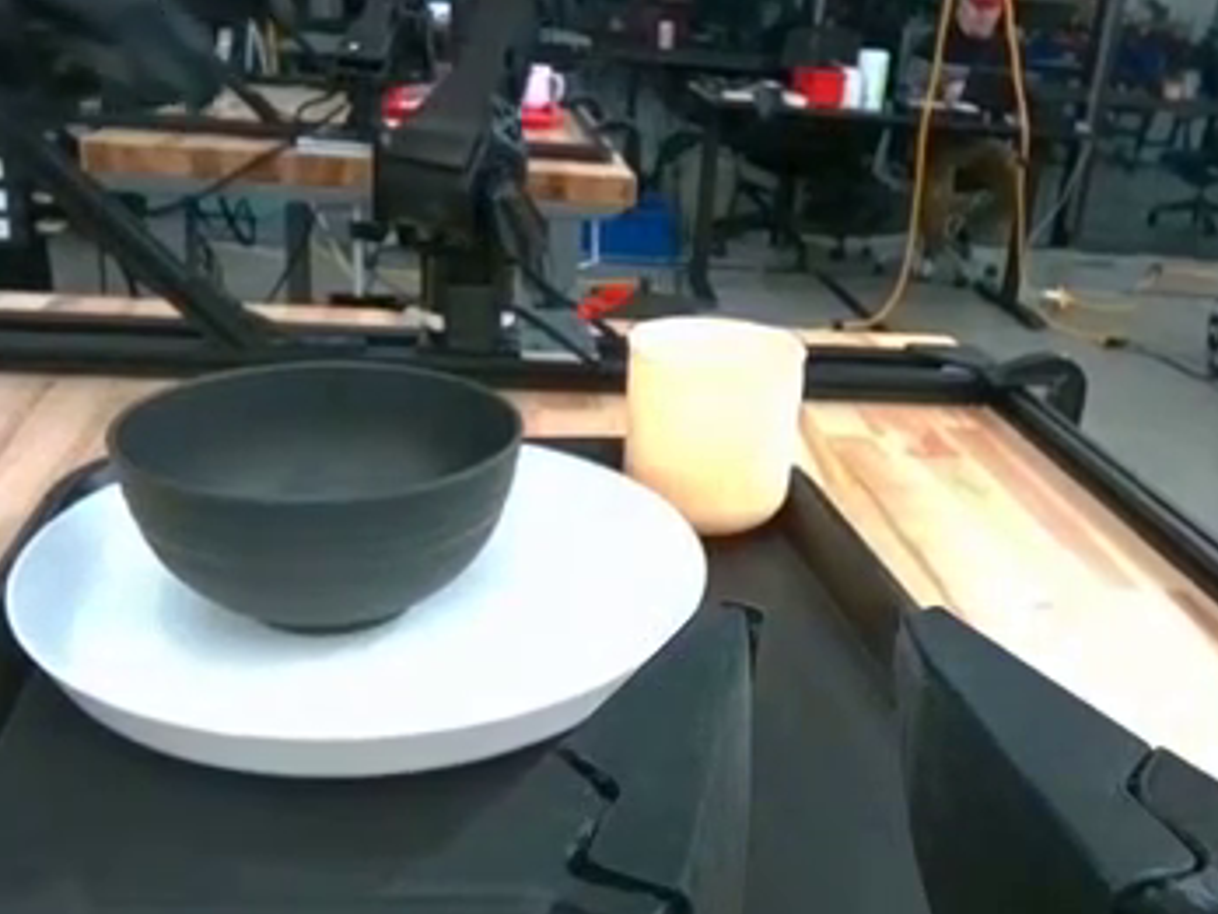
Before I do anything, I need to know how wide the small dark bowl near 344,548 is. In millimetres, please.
Approximately 126 millimetres.

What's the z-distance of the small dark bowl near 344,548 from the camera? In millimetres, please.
Approximately 384 millimetres.

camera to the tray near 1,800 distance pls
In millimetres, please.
Approximately 337 millimetres.

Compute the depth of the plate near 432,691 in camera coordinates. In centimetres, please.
Approximately 39.8 centimetres.

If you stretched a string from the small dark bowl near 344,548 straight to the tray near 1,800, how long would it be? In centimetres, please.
Approximately 12.3 centimetres.

